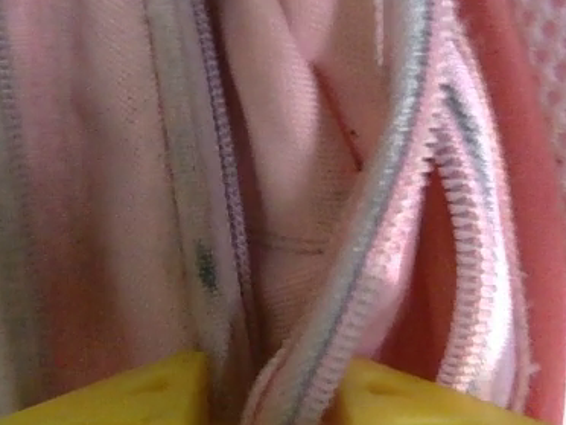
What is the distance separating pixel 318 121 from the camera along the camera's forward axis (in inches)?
3.66

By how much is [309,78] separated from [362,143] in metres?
0.013

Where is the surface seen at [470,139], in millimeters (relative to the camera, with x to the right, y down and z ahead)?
(27, -10, 86)

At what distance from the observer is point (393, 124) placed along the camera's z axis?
0.081 m

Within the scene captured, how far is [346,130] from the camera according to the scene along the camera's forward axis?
0.094 meters

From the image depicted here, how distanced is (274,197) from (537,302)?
0.044 meters

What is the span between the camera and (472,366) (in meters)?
0.089

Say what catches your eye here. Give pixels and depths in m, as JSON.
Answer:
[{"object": "pink backpack", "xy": [277, 26], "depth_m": 0.092}]

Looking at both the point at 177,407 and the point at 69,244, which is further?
the point at 69,244

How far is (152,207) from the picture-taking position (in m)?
0.098

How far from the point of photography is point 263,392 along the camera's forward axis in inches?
3.33

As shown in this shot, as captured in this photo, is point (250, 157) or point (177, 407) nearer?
point (177, 407)

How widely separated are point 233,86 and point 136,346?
0.154ft

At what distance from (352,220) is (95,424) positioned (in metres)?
0.041

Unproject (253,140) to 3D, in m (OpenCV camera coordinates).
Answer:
(-0.005, -0.012, 0.096)

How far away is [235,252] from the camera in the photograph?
0.097 m

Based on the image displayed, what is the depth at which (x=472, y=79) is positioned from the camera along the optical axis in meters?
0.089
